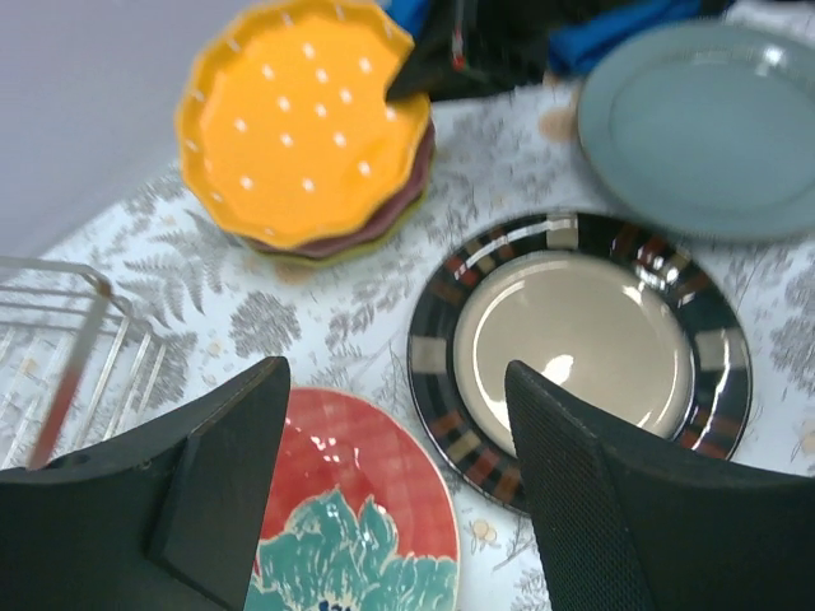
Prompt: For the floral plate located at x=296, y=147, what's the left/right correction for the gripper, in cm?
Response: Left 7.7 centimetres.

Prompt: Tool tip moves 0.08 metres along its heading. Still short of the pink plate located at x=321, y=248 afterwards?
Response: Yes.

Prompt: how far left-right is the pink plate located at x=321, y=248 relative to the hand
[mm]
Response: Left 57 millimetres.

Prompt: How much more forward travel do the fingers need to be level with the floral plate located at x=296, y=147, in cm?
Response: 25.6 centimetres.

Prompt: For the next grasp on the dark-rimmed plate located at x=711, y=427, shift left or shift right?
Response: Right.

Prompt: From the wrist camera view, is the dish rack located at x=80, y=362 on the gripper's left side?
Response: Yes.

